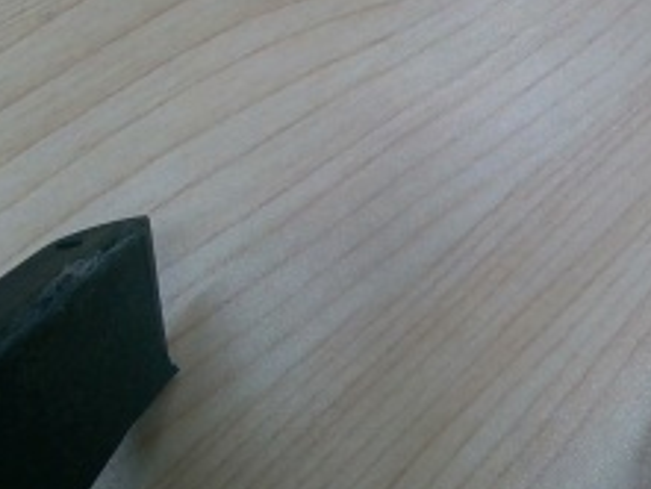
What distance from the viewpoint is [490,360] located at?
0.306ft

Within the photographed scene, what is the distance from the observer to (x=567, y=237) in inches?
3.90

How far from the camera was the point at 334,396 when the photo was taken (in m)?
0.10

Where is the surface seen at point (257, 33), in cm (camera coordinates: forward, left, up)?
(12.3, 1.2, 4.0)

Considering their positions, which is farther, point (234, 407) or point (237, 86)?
point (237, 86)

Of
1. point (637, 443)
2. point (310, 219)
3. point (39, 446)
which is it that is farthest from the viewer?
point (310, 219)

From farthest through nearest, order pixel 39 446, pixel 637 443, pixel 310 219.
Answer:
pixel 310 219 > pixel 637 443 > pixel 39 446

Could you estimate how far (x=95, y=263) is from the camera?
0.244 ft

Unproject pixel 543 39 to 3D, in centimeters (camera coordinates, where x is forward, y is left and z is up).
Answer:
(11.5, -4.1, 3.9)

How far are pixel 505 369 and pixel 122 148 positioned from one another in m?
0.07

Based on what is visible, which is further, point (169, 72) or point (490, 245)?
point (169, 72)

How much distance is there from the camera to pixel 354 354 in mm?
97

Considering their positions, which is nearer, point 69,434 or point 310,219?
point 69,434

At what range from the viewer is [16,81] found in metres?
0.12

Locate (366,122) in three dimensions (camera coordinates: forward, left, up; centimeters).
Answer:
(11.2, -0.8, 2.2)

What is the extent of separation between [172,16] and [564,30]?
0.07m

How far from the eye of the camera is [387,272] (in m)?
0.10

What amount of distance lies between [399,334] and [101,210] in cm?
5.4

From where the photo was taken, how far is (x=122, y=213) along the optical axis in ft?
0.37

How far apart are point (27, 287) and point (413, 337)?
0.05m

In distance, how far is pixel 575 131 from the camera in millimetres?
106

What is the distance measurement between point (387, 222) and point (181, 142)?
39 millimetres
